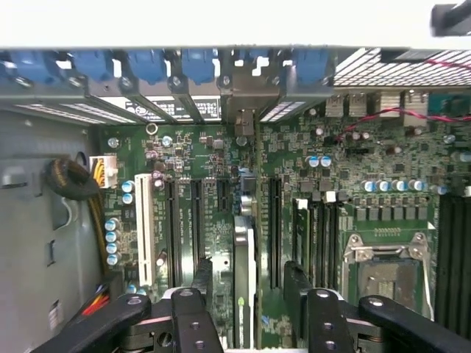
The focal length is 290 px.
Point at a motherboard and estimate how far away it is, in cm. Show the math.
Position in the image: (339, 195)
Edges: (107, 239), (438, 219)
Size in the image = √((438 − 107)² + (239 − 219)²) = 332 px
Actual size ≈ 27.1 cm
Distance = focal length × actual size / size in the image = 290 × 27.1 / 332 = 23.7 cm
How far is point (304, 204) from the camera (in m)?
0.216
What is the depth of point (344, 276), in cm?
24.0
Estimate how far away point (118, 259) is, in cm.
22.9
